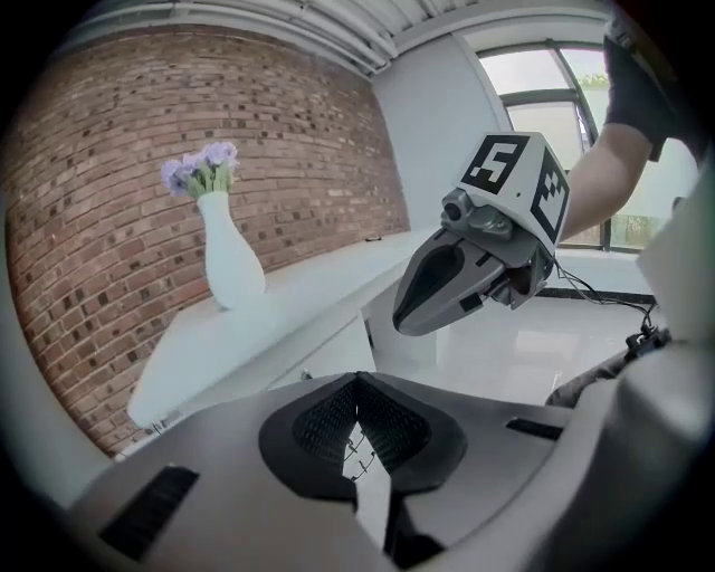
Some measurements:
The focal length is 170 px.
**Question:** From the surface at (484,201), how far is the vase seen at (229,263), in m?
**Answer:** 0.366 m.

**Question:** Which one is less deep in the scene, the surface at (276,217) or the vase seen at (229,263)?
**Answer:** The vase seen at (229,263).

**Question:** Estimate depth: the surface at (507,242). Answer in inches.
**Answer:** 4.2 in.

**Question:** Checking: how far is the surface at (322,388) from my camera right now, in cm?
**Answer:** 8.7 cm.

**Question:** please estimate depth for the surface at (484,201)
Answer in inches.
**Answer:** 4.5 in.

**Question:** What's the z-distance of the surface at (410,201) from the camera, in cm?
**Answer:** 167.9 cm.

